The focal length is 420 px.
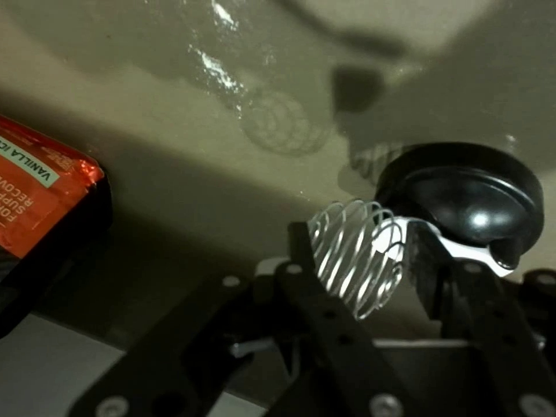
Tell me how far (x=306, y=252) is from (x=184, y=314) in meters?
0.050

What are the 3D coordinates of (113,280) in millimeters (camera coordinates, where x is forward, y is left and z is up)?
(449, 172, -76)

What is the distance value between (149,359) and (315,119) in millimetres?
188

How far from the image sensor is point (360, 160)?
0.265 metres

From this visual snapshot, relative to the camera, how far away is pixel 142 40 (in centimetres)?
24.9

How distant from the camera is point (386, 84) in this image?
0.714 ft

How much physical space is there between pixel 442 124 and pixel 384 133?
0.102 ft

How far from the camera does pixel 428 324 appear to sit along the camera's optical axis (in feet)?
1.284

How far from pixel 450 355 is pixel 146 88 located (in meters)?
0.248

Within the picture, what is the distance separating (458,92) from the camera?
208mm

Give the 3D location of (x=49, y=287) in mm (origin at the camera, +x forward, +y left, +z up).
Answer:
(404, 215, -75)

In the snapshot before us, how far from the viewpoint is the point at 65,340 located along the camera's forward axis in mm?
414

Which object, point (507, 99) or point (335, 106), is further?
point (335, 106)

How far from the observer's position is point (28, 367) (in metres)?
0.397

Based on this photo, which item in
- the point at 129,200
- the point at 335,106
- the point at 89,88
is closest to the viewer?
the point at 335,106

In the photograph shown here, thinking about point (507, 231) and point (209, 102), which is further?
point (209, 102)

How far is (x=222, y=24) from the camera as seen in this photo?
223 mm

